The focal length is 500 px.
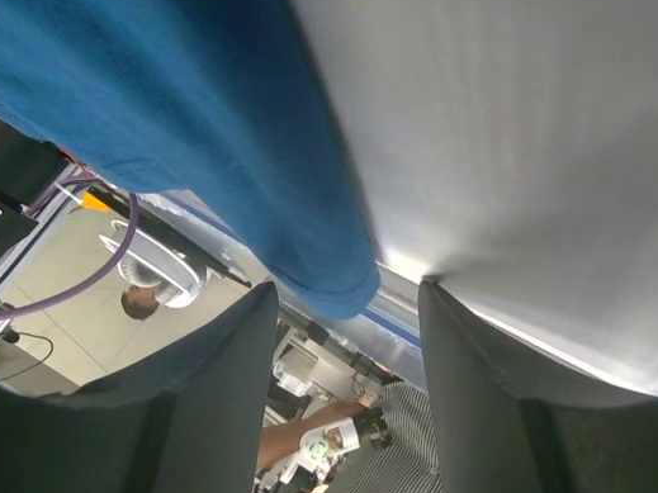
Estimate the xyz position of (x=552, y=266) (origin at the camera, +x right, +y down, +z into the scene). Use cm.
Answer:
(4.1, 0.4, 8.8)

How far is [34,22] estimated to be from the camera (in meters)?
0.099

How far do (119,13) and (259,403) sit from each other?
0.273 feet

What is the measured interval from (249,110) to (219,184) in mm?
43

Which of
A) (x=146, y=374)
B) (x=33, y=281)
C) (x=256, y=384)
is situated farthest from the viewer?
(x=33, y=281)

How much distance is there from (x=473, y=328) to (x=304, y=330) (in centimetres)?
78.4

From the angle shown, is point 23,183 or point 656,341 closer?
point 656,341

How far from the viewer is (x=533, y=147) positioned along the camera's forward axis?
0.202ft

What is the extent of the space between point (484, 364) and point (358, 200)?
0.052 metres

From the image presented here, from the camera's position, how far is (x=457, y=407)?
0.096 m

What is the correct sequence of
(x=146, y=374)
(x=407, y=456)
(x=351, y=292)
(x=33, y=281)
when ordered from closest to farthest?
1. (x=146, y=374)
2. (x=351, y=292)
3. (x=407, y=456)
4. (x=33, y=281)

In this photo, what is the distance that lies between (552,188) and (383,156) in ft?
0.106

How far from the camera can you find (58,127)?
0.162 m

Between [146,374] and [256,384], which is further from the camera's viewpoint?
[256,384]

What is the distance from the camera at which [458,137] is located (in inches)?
2.74

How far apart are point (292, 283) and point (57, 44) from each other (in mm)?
83

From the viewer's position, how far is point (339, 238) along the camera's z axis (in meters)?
0.124

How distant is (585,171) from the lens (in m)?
0.059

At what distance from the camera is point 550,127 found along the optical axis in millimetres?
56

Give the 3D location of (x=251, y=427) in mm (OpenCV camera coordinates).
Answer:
(-16, 38, 106)

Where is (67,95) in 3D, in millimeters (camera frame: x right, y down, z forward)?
(-74, -43, 141)

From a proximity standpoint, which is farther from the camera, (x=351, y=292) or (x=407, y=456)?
(x=407, y=456)

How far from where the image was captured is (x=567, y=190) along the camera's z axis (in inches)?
2.56
